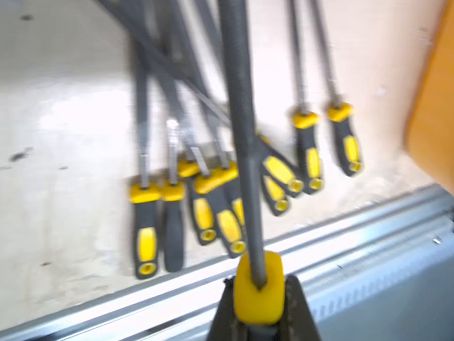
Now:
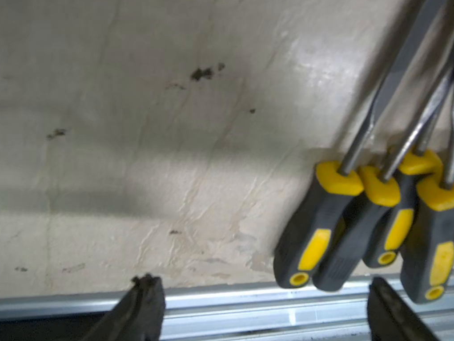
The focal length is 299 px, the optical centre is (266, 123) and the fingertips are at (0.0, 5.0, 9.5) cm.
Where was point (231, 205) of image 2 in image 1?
[81, 232]
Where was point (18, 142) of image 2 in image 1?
out of view
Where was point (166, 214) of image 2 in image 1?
[33, 252]
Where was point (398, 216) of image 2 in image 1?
[196, 204]
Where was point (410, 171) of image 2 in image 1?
[186, 174]
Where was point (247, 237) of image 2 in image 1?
[106, 252]
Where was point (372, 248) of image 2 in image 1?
[190, 230]
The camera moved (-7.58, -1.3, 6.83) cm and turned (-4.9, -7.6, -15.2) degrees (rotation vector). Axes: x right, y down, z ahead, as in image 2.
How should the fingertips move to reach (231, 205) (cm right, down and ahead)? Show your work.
In image 1: (81, 232)
Lens distortion: small
Corrected for the turn = (81, 232) rotated by (4.9, 7.6, 15.2) degrees = (118, 155)
Disparity in x = 118 − 231 = -113 px
Pixels from centre = 118 − 266 = -148 px
Depth = (focal length × move right − pixels from centre × move ahead) ÷ disparity = (299 × (-7.58) − (-148) × 6.83) ÷ (-113) = (-2266.42 − (-1010.84)) ÷ (-113) = -1255.58 ÷ (-113) = 11.1 cm
Right of the camera ≈ -1.3 cm
Down from the camera ≈ 2.9 cm
Offset = (right, down, depth) − fingertips = (-1.3, 2.9, 11.1) − (0.0, 5.0, 9.5) = (-1.3, -2.1, 1.6) cm
Would closing now pinch that exact spot? no
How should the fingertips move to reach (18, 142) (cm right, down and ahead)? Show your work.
In image 1: out of view, so can't triangulate
Depth by eye ≈ 8.4 cm
Right of the camera = (x − centre x) × depth ÷ focal length = (18 − 266) × 8.4 ÷ 299 = -7.0 cm
Down from the camera = (y − centre y) × depth ÷ focal length = (142 − 123) × 8.4 ÷ 299 = 0.5 cm
Offset = (right, down, depth) − fingertips = (-7.0, 0.5, 8.4) − (0.0, 5.0, 9.5) = (-7.0, -4.5, -1.1) cm
Would closing now pinch that exact spot? no
